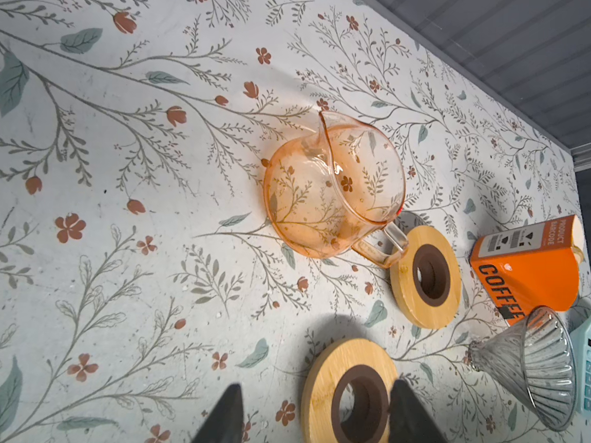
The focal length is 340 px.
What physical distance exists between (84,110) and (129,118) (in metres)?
0.027

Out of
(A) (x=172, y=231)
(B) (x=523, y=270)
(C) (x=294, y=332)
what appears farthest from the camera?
(B) (x=523, y=270)

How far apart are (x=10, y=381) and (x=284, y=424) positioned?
0.583 feet

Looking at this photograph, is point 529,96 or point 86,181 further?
point 529,96

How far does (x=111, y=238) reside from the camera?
23.7 centimetres

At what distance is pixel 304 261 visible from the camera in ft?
1.023

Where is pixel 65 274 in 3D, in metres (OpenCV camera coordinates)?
(-0.140, 0.030, 0.222)

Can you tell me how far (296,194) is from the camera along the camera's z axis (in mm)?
319

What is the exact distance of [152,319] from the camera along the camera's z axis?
0.242 meters

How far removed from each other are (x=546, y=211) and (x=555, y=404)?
1.139 ft

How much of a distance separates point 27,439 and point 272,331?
0.505ft

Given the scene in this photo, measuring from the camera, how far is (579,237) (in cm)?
38.0

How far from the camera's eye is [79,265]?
0.742 feet

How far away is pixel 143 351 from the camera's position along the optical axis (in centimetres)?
23.6

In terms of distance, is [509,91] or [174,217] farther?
[509,91]

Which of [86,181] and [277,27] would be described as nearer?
[86,181]

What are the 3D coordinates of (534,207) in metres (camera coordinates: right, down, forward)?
(0.406, -0.023, 0.563)

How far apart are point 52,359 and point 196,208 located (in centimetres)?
12.1

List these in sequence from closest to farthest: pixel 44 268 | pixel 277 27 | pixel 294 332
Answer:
1. pixel 44 268
2. pixel 294 332
3. pixel 277 27

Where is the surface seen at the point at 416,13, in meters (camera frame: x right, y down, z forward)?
(0.177, -0.286, 0.483)

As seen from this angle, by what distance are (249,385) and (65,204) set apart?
17.2 centimetres

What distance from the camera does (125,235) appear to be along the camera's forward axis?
0.793 feet

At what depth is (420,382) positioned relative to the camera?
1.177 feet
